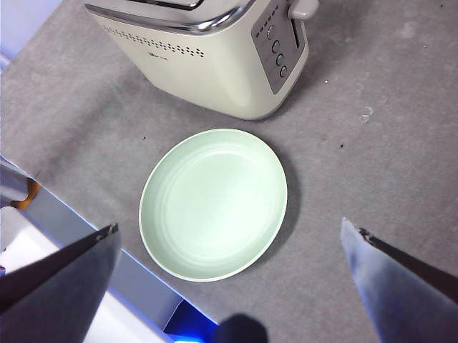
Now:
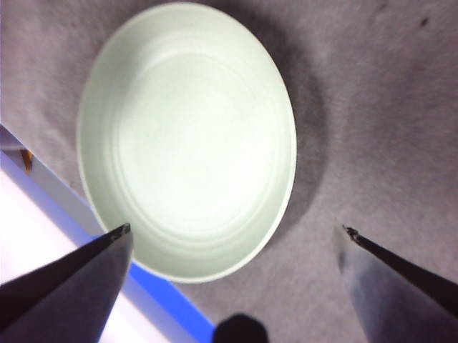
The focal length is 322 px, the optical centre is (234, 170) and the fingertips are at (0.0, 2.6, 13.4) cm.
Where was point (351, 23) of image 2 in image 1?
[310, 145]
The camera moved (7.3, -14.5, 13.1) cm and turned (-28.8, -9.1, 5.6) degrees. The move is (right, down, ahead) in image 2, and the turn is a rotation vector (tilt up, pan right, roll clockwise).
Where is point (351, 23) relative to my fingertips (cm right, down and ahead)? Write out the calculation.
Match in image 1: (310, 145)
Lens distortion: small
With the camera's turn undone = (310, 145) rotated by (28.8, 9.1, -5.6) degrees = (377, -62)
Disparity in y = -62 - 23 = -85 px
Pixels from centre = -62 - 170 = -232 px
Depth = (focal length * move down - pixels from centre * move ahead) / disparity = (322 * (-14.5) - (-232) * 13.1) / (-85) = (-4669 - (-3039.2)) / (-85) = -1629.8 / (-85) = 19.2 cm
Right of the camera = (x - centre x) * depth / focal length = (351 - 234) * 19.2 / 322 = 7.0 cm
Down from the camera = (y - centre y) * depth / focal length = (23 - 170) * 19.2 / 322 = -8.8 cm
From the fingertips = (right, down, depth) - fingertips = (7.0, -8.8, 19.2) - (0.0, 2.6, 13.4) = (7.0, -11.4, 5.8) cm
Would closing now pinch that exact spot? no
